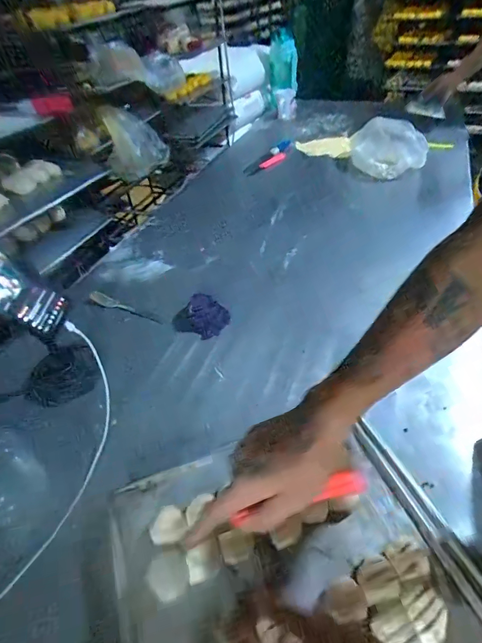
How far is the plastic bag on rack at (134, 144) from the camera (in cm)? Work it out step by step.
Edge pixels: (126, 110), (126, 182)
Real size ≈ 17.4 cm
Size in the image = 182 - 110 = 72 px
Focal length ≈ 370 px
Depth = focal length × real size / size in the image = 370 × 17.4 / 72 = 89.4 cm
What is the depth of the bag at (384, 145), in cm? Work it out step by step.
Edge pixels: (350, 148), (428, 148)
Real size ≈ 22.8 cm
Size in the image = 428 - 350 = 78 px
Depth = focal length × real size / size in the image = 370 × 22.8 / 78 = 108.2 cm
